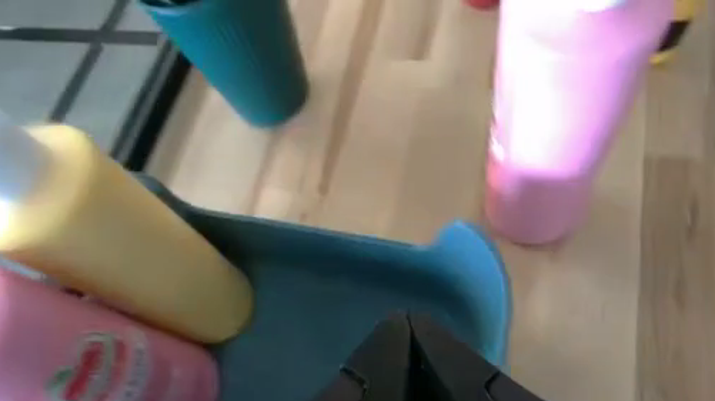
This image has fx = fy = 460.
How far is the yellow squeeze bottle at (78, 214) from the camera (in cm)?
15.4
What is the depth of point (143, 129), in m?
0.326
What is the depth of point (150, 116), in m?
0.330
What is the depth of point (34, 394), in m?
0.145
